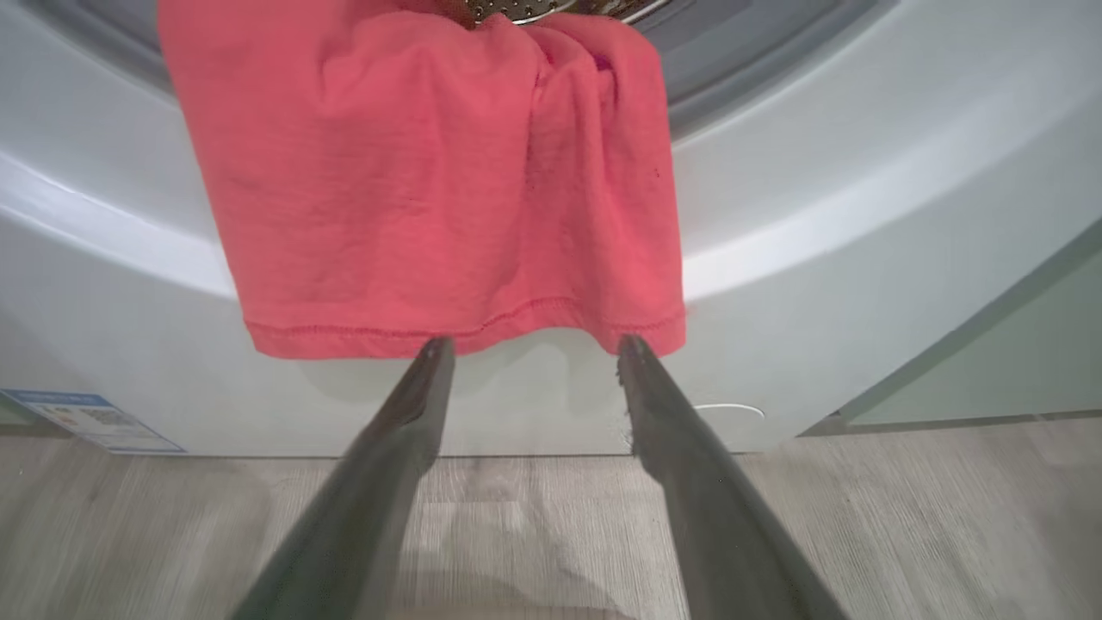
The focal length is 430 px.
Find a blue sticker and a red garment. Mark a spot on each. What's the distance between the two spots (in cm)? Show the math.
Blue sticker: pixel (95, 418), depth ≈ 28.2 cm
Red garment: pixel (430, 172), depth ≈ 14.7 cm
Difference in the image plane ≈ 30.7 cm
Depth difference = 28.2 - 14.7 = 13.5 cm
Straight-line distance = sqrt(difference in the image plane^2 + depth difference^2) = sqrt(30.7^2 + 13.5^2) = 33.5 cm
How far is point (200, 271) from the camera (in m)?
0.182
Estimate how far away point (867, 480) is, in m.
0.437
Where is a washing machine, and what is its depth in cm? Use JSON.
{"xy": [862, 214], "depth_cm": 17.4}
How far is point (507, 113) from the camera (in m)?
0.140
